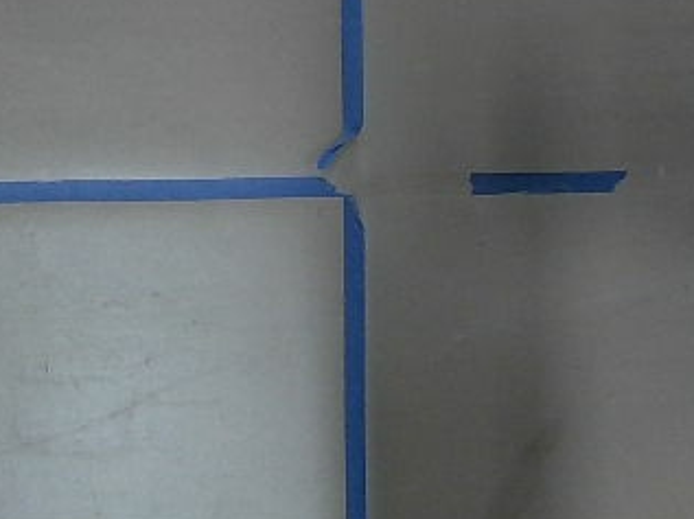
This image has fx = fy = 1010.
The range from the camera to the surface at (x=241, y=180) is 48.2 cm.
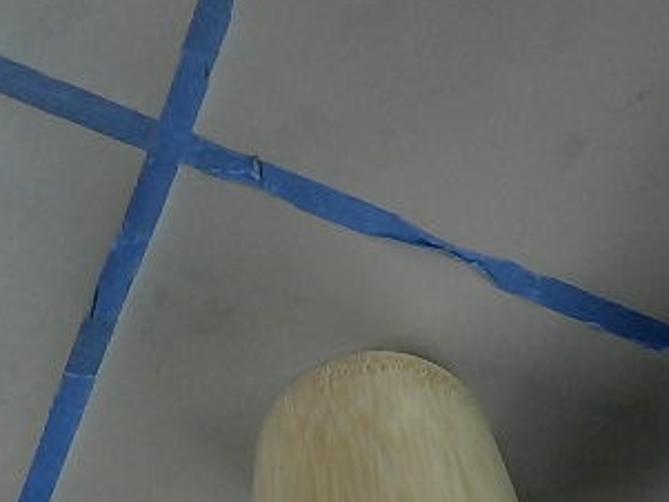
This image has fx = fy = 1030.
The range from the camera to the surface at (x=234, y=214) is 31.4 cm.
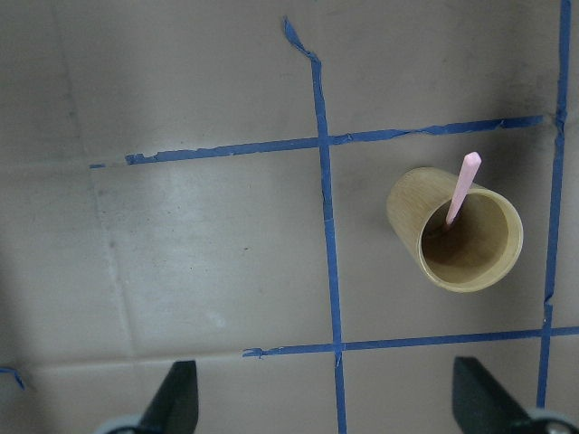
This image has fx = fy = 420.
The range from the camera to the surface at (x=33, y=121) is 43.4 cm.
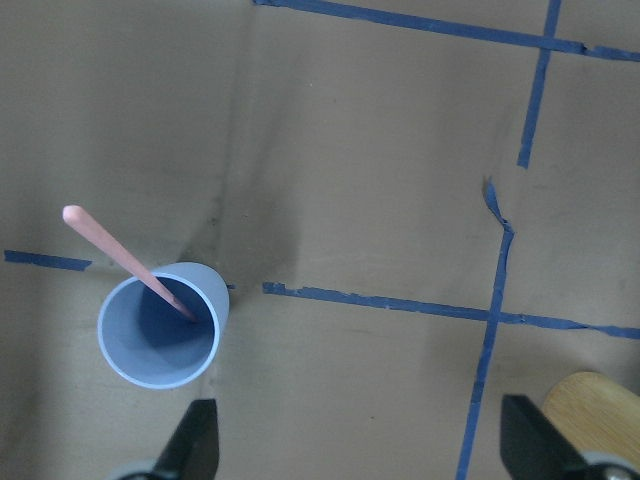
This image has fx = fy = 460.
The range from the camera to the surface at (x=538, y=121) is 39.4 cm.
